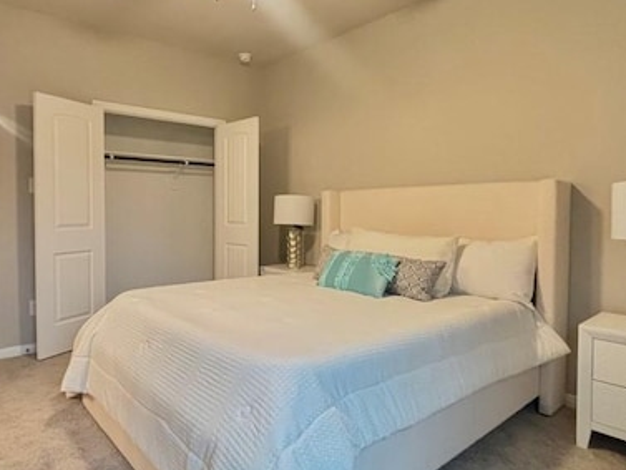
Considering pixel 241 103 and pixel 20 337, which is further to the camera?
pixel 241 103

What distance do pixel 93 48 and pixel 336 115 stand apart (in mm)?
2317

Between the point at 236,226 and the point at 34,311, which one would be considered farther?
the point at 236,226

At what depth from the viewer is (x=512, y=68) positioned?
10.0ft

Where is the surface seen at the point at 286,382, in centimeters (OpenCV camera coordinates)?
(-9, 46, 137)

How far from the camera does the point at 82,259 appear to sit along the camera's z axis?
360cm

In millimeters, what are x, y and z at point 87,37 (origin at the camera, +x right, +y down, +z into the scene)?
(-2047, -1786, 3682)

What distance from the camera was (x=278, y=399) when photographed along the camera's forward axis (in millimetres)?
1334

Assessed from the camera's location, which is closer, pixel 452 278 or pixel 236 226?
pixel 452 278

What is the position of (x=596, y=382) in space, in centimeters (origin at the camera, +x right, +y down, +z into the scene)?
(138, 73, 236)

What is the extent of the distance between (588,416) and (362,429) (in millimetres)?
1521

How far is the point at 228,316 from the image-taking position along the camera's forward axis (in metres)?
2.03

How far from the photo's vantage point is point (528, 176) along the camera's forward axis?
9.96 feet

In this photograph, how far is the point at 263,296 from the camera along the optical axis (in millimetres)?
2544

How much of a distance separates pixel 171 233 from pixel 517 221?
3330 millimetres

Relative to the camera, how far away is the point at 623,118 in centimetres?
267

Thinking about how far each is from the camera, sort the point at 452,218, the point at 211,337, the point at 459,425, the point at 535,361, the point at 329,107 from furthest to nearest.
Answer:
the point at 329,107 > the point at 452,218 > the point at 535,361 > the point at 459,425 > the point at 211,337

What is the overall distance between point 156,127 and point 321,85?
1.77m

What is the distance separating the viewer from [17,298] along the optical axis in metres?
3.43

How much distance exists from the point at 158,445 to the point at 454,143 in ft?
9.24

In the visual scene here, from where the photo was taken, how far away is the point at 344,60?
13.4ft

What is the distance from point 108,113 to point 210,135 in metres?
1.17

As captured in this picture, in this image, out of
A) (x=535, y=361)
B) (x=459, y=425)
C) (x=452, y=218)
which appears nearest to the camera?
(x=459, y=425)
